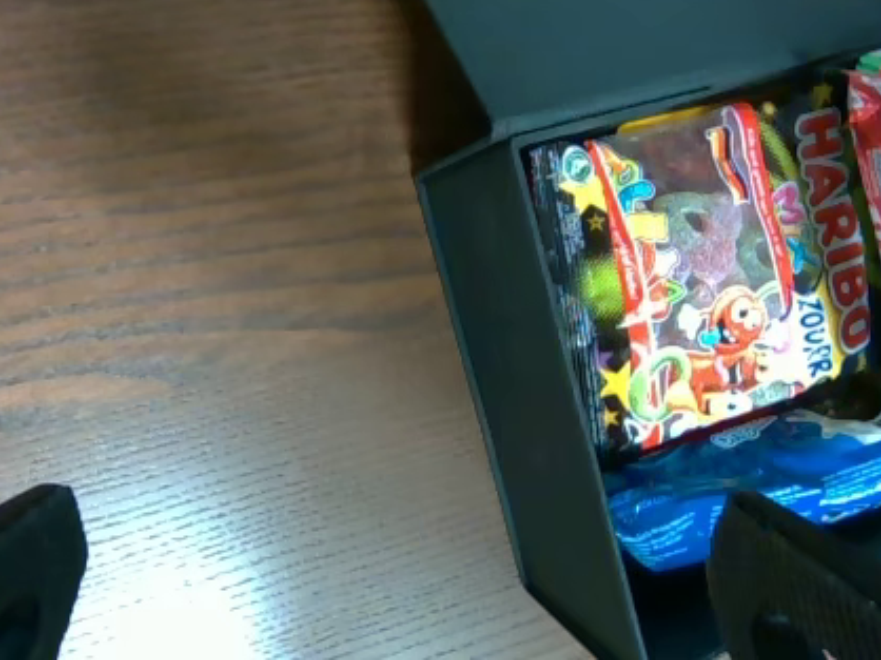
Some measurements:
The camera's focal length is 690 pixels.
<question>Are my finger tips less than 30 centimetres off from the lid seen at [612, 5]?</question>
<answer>Yes</answer>
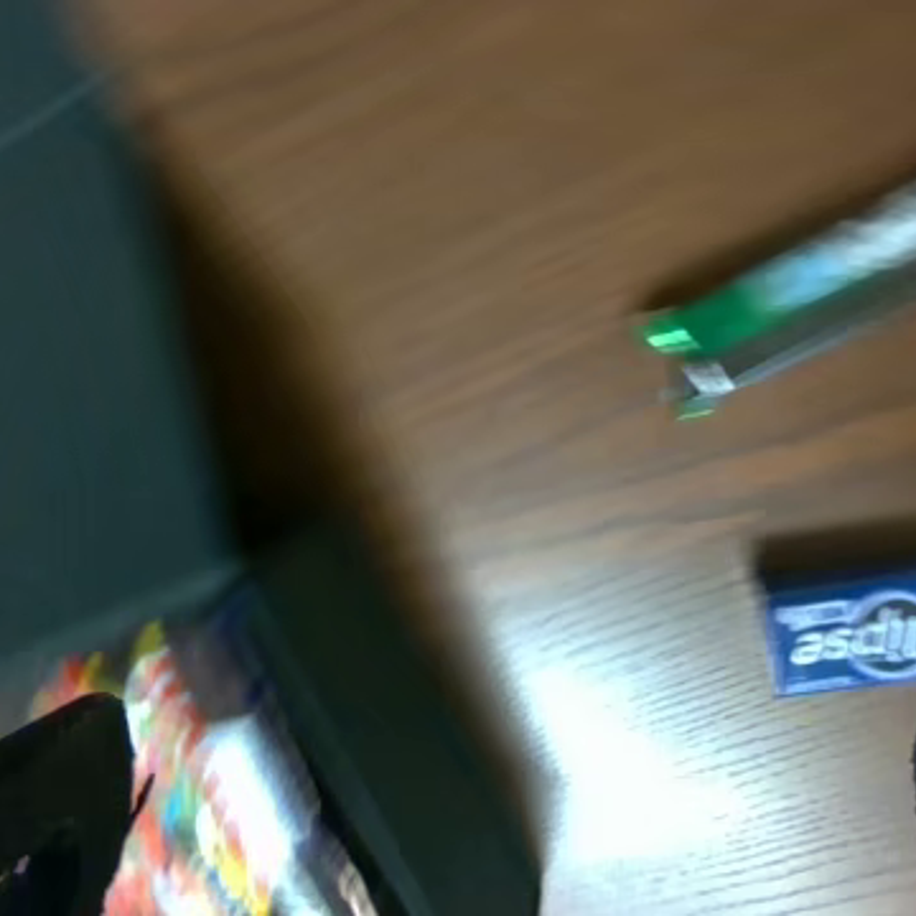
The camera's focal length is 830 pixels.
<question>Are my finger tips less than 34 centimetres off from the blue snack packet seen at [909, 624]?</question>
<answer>Yes</answer>
